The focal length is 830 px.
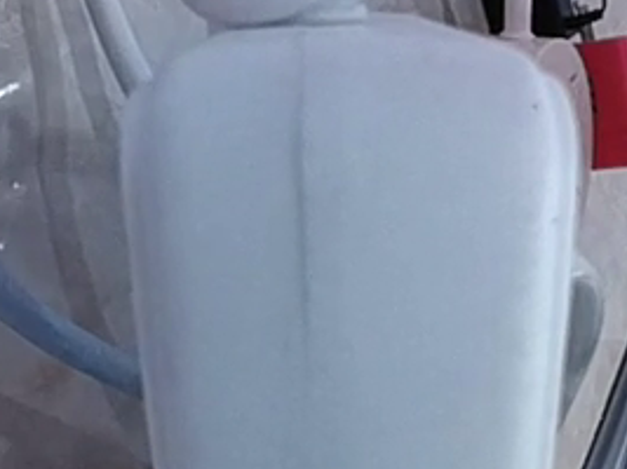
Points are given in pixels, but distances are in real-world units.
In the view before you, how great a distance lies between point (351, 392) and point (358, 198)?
0.044ft

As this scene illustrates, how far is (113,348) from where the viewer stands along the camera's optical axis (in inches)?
6.89

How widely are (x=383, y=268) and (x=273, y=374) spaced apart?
11 millimetres

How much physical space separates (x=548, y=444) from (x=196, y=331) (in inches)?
1.07

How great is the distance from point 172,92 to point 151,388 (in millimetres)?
21

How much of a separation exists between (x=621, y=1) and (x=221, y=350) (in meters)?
0.58

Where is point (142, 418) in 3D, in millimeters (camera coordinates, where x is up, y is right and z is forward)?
(-43, -41, 191)

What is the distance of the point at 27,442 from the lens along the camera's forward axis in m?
0.17

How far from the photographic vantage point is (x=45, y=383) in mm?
171

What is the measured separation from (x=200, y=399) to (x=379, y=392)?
12 mm

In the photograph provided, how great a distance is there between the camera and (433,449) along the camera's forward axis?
2.24 inches

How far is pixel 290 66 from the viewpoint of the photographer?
5.1 centimetres

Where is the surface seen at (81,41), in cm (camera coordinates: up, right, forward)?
(4.6, -5.4, 18.6)

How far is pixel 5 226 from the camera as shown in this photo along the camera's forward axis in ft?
0.55

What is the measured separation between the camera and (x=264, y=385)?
0.06 m

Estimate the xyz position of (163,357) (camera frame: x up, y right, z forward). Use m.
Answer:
(-0.008, -0.010, 0.057)

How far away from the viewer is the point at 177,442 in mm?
58

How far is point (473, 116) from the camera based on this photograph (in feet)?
0.17
